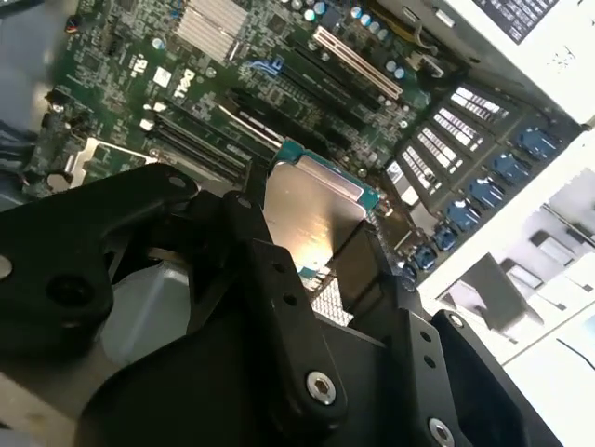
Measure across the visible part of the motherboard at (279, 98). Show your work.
Physical span ≈ 33.7 cm
Opposite edges: (46, 98), (438, 98)
Span in pixels = 438 - 46 = 392 px
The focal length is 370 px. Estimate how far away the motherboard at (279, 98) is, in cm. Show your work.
Depth = focal length · physical span / span in pixels = 370 · 33.7 / 392 = 31.8 cm
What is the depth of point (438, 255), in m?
0.26
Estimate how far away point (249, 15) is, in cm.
28.8
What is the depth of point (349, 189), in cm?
14.1
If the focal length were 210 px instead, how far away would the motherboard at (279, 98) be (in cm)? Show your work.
Depth = focal length · physical span / span in pixels = 210 · 33.7 / 392 = 18.1 cm
